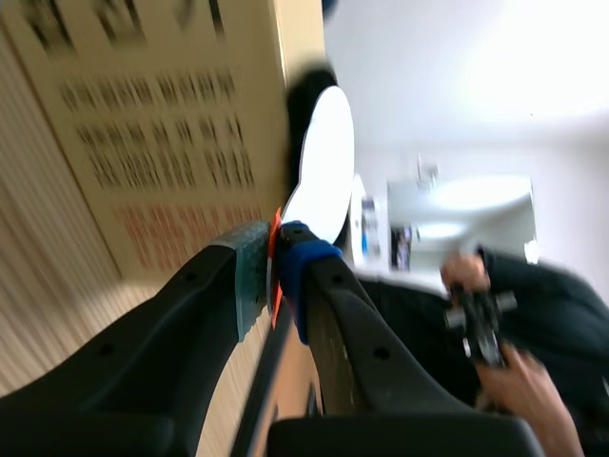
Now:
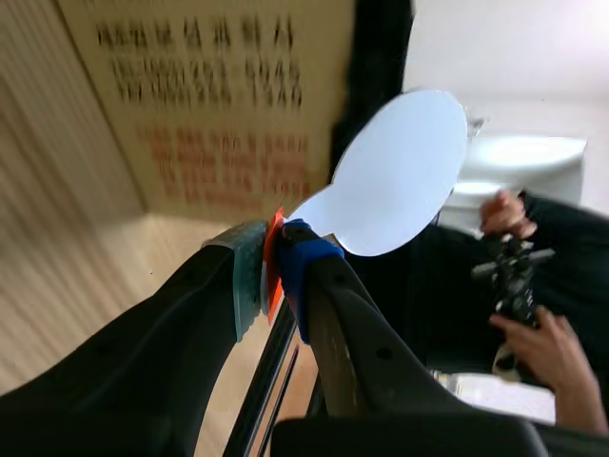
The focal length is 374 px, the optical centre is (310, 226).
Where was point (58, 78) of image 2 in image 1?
[45, 174]
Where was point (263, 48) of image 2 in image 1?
[219, 143]
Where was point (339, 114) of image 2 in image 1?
[283, 189]
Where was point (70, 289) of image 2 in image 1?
[53, 360]
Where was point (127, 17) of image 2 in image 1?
[107, 124]
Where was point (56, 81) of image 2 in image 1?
[44, 177]
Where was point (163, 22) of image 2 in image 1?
[134, 125]
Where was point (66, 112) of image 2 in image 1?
[51, 202]
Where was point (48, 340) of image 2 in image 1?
hidden
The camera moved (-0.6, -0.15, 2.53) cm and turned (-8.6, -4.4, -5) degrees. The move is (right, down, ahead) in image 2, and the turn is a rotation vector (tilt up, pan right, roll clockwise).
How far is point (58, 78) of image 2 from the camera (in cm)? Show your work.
Match in image 1: (45, 174)
Lens distortion: small
With the camera's turn undone = (45, 174) rotated by (8.6, 4.4, 5) degrees = (85, 98)
Parallax in x = 85 − 58 = 27 px
Pixels from centre = 85 − 310 = -225 px
Depth = (focal length × move right − pixels from centre × move ahead) / parallax = (374 × (-0.6) − (-225) × 2.53) / 27 = (-224.4 − (-569.25)) / 27 = 344.85 / 27 = 12.8 cm
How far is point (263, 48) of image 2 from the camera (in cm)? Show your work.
Match in image 1: (219, 143)
Lens distortion: small
With the camera's turn undone = (219, 143) rotated by (8.6, 4.4, 5) degrees = (256, 77)
Parallax in y = 77 − 48 = 29 px
Pixels from centre = 77 − 226 = -149 px
Depth = (focal length × move down − pixels from centre × move ahead) / parallax = (374 × (-0.15) − (-149) × 2.53) / 29 = (-56.1 − (-376.97)) / 29 = 320.87 / 29 = 11.1 cm
